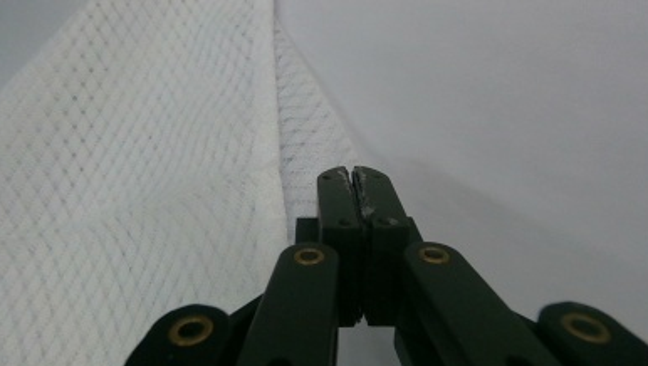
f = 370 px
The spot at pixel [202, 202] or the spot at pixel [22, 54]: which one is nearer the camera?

spot at pixel [202, 202]

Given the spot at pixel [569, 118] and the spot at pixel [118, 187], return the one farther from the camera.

spot at pixel [118, 187]

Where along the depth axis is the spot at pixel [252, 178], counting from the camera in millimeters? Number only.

131

